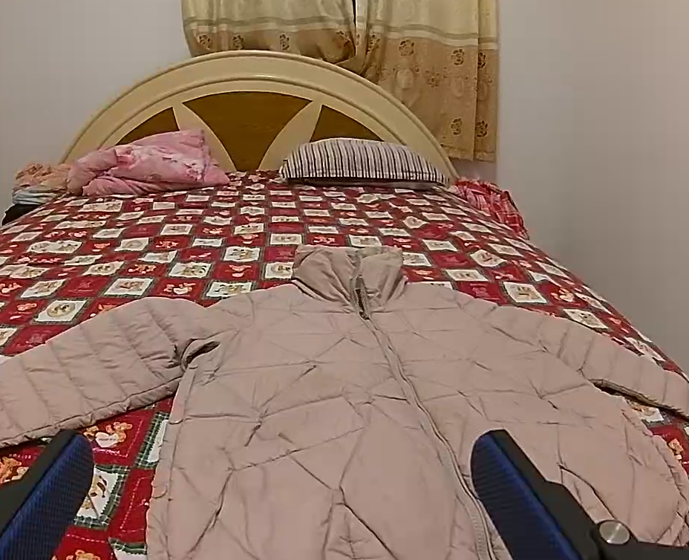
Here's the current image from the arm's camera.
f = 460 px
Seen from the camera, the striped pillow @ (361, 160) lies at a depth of 163.5 cm.
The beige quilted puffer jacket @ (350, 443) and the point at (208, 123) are 173.4 cm apart.
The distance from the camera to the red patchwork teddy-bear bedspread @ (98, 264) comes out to 82.3 cm.
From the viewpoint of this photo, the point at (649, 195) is 146.1 cm away.
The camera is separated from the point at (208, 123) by 179.7 cm.
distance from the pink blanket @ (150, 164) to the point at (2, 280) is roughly 81.1 cm
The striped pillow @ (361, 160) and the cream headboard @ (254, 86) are 58.6 cm apart.
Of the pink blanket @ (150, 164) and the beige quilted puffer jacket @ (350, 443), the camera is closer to the beige quilted puffer jacket.
